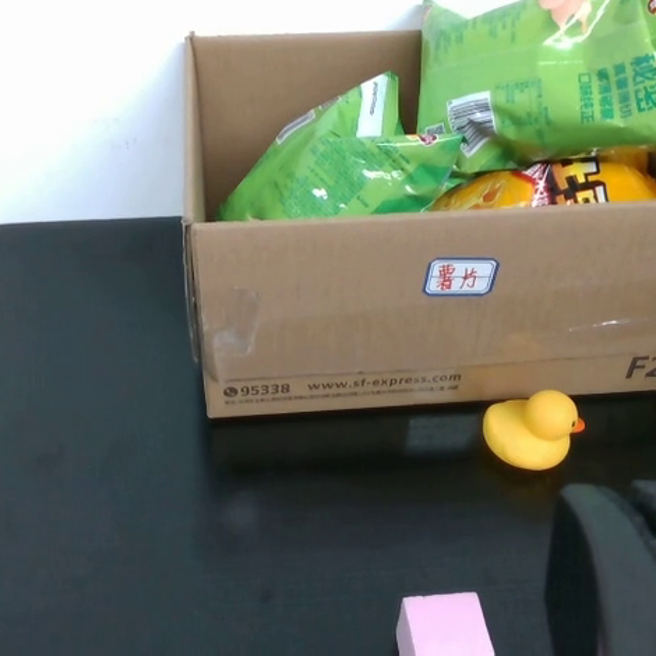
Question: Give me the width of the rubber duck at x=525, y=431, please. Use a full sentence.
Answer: The real-world width of the rubber duck at x=525, y=431 is close to 55 millimeters.

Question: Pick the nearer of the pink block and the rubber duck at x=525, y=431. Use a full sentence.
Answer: Of the pink block and the rubber duck at x=525, y=431, the lower depth value goes to the pink block.

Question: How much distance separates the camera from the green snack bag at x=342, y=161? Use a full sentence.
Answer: The distance from the camera to the green snack bag at x=342, y=161 is 479 millimeters.

